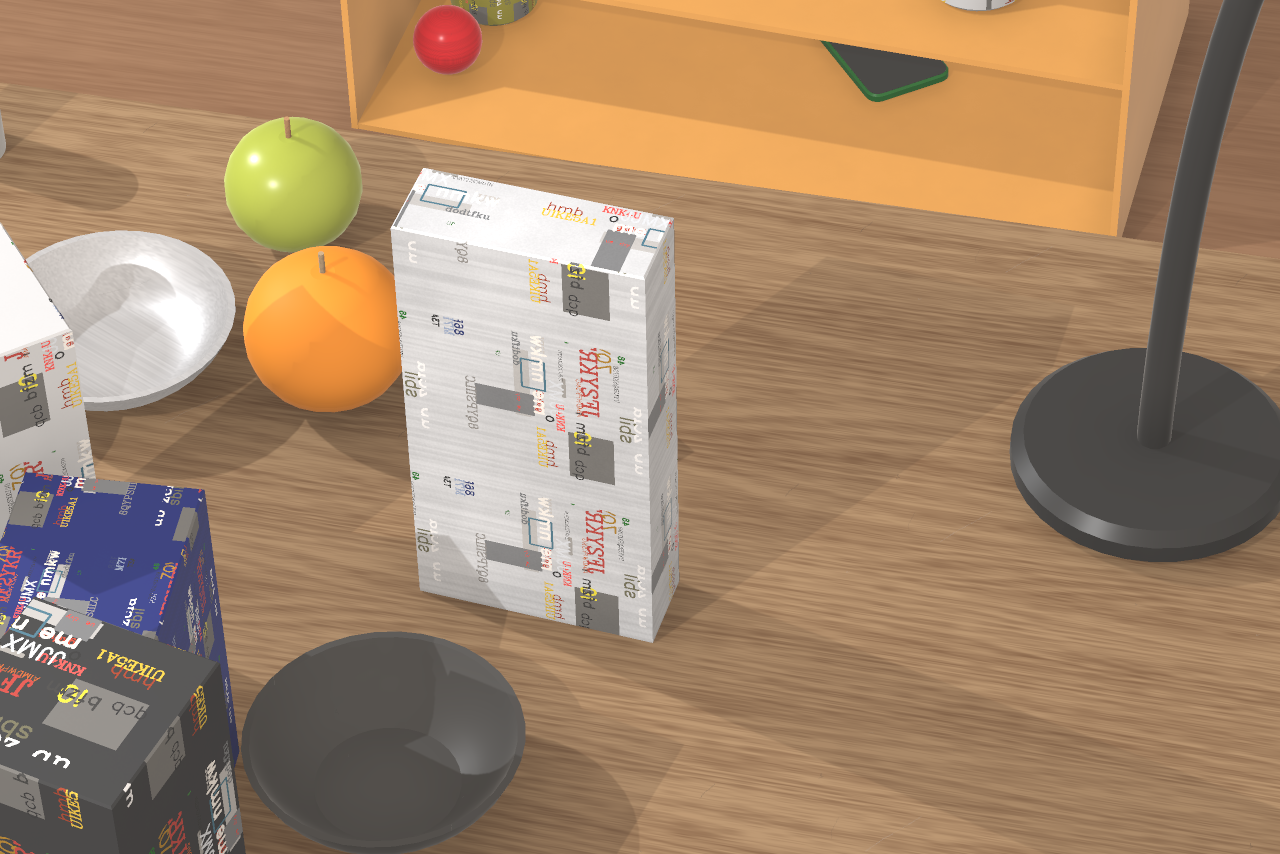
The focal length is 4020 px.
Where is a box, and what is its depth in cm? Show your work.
Location: (540, 401)
Endpoints: (405, 407), (676, 403)
Apparent size = √((676 - 405)² + (407 - 403)²) = 271 px
True size ≈ 10.4 cm
Depth = focal length · true size / apparent size = 4020 · 10.4 / 271 = 154.3 cm
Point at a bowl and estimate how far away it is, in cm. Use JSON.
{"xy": [136, 312], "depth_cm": 172.5}
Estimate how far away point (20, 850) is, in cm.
131.9
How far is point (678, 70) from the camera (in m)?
3.205
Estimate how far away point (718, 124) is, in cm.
315.8
